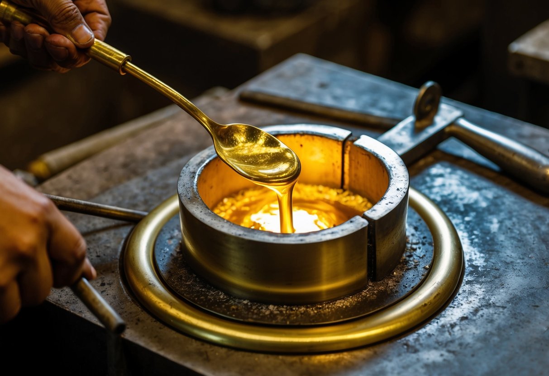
(1) Planning a pinch grasp: is the metal rod seen at (97, 209) narrower than the 0.9 inches finger gap?
A. Yes
B. No
Solution: A.
(2) What's the range from the camera to the metal rod seen at (97, 209)?
A. 74 inches
B. 33 inches
Solution: B.
